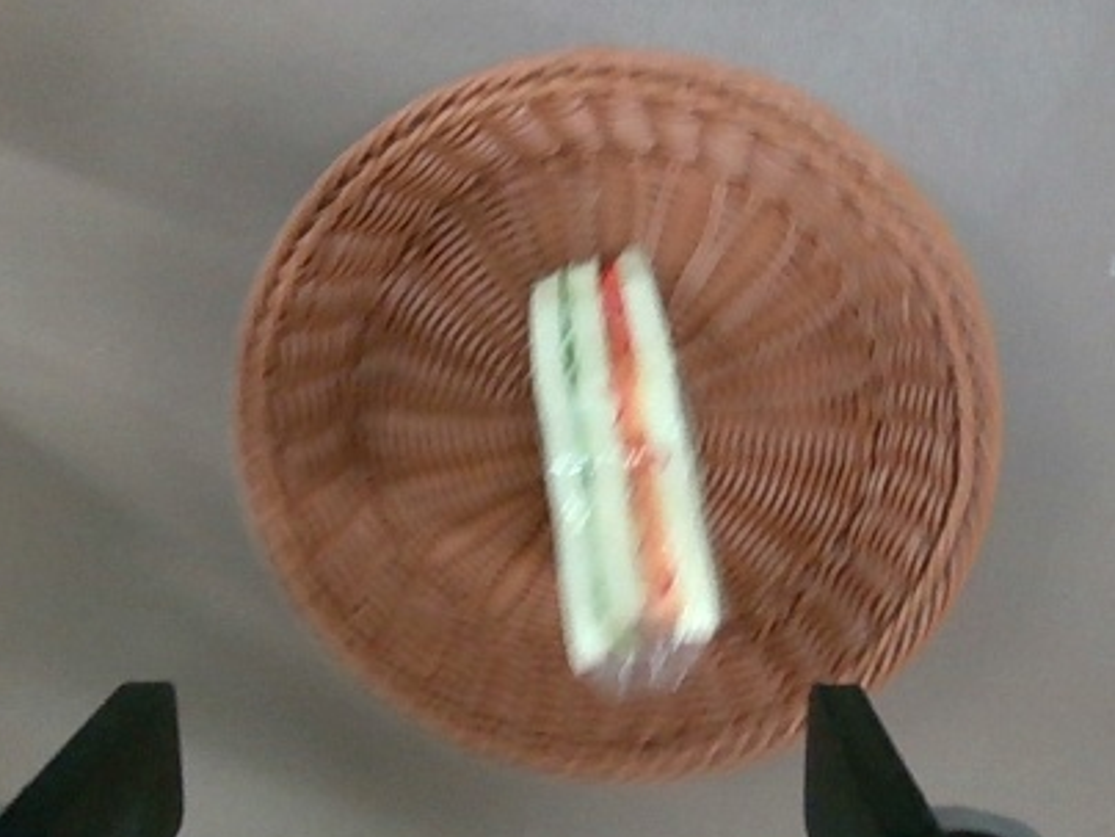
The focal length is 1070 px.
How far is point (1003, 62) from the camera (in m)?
0.413
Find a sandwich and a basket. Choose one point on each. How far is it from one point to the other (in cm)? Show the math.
Sandwich: at (622, 462), depth ≈ 37.7 cm
Basket: at (379, 589), depth ≈ 46.0 cm
Offset in the image plane ≈ 11.9 cm
Depth offset = 46.0 − 37.7 = 8.3 cm
Straight-line distance = √(offset in the image plane² + depth offset²) = √(11.9² + 8.3²) = 14.5 cm
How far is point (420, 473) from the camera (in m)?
0.464
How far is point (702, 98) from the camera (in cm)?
37.0
